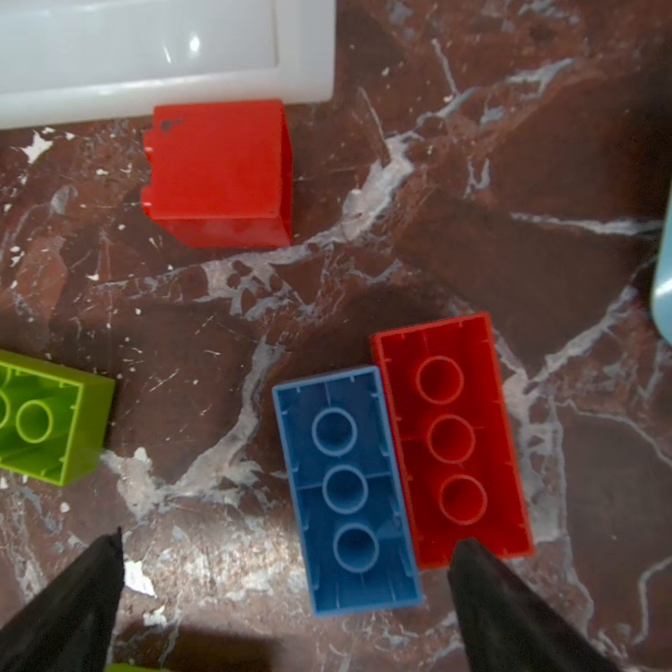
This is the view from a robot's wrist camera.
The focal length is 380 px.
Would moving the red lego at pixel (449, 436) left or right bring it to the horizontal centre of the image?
left
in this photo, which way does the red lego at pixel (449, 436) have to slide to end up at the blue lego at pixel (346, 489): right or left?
left
